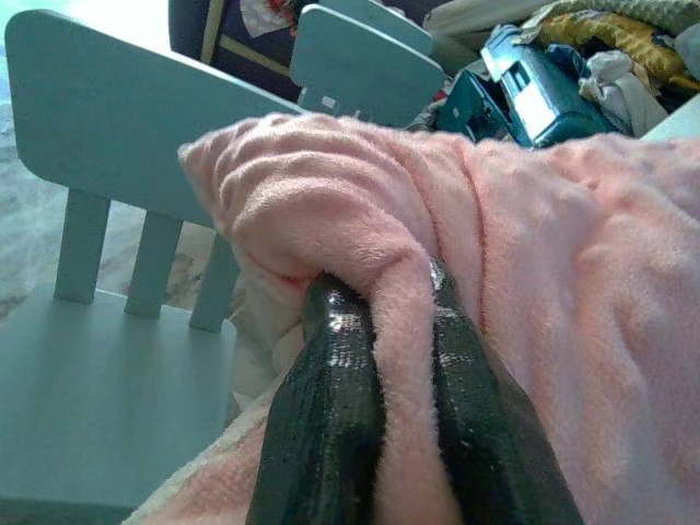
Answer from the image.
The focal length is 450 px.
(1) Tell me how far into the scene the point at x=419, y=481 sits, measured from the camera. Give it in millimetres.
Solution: 56 millimetres
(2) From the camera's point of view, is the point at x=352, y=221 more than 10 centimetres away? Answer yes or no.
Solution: no
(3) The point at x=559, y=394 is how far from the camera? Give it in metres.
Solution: 0.09 metres
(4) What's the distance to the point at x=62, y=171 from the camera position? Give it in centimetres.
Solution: 52 centimetres
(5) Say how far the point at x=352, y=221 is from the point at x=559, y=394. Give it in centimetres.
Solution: 5 centimetres
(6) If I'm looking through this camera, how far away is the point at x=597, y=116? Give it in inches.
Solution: 33 inches
